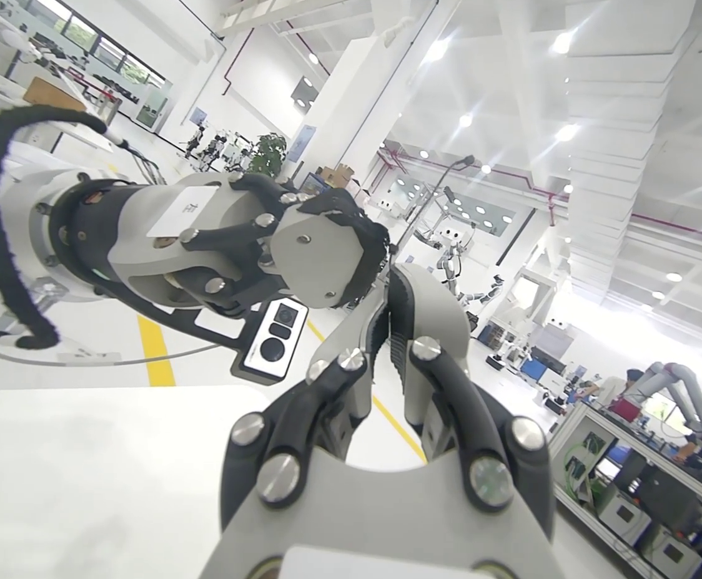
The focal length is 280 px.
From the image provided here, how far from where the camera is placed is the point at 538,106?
4.53 meters

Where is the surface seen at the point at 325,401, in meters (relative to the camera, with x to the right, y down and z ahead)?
(-0.006, 0.029, 0.074)

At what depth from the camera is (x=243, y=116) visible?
7711 mm

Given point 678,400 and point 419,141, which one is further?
point 419,141

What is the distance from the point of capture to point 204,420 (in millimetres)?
477

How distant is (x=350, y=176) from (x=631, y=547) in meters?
5.61

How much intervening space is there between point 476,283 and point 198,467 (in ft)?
22.55

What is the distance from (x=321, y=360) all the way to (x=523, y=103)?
6561mm

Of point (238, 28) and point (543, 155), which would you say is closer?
point (543, 155)

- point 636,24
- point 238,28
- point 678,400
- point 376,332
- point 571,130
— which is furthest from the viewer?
point 238,28

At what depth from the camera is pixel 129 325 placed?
1648 mm

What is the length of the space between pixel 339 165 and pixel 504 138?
3.81m

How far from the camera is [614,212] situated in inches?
191.36

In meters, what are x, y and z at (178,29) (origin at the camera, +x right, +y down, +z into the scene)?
(-4.084, -6.350, 7.215)

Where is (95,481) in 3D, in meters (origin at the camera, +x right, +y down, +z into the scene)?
(-0.262, 0.201, 0.337)

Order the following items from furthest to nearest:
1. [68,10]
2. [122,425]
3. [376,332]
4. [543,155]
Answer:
1. [68,10]
2. [543,155]
3. [122,425]
4. [376,332]

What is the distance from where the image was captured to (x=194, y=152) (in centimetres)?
714.9

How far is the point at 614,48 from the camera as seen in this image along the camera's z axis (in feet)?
10.76

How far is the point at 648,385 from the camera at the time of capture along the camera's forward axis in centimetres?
230.5

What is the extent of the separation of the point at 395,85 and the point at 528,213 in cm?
456.9

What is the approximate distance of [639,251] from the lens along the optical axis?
5.43m

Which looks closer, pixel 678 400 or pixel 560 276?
pixel 678 400

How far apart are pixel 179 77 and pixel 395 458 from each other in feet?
32.54
